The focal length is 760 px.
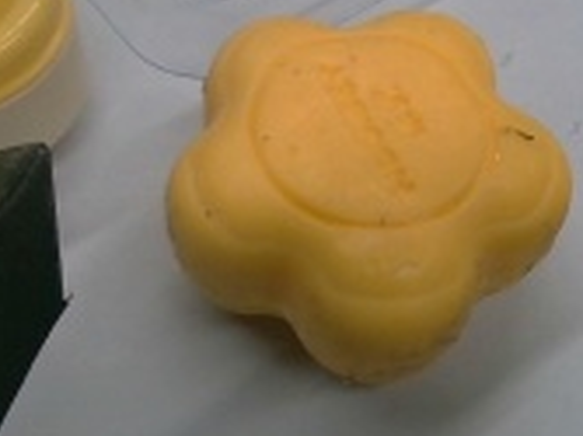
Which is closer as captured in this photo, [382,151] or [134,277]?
[382,151]

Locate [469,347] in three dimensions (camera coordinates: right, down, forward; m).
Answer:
(0.031, 0.022, 0.137)

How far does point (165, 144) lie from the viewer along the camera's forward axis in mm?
155

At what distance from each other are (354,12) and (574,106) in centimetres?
5.4

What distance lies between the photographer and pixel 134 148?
0.508ft

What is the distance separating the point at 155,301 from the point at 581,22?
0.12 metres

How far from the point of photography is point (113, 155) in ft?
0.51

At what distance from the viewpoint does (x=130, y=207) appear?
0.486ft

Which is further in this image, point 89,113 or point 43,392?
point 89,113

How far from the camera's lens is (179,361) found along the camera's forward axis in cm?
13.4

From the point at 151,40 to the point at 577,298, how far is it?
0.342ft

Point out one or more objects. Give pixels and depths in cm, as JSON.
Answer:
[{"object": "flower-shaped orange soap", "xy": [371, 186], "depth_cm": 11.1}]

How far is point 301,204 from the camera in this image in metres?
0.11

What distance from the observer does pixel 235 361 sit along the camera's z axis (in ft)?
0.44

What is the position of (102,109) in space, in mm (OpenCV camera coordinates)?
(-40, -23, 159)

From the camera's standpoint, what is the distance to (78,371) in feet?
0.43

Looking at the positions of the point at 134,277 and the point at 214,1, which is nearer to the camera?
the point at 134,277
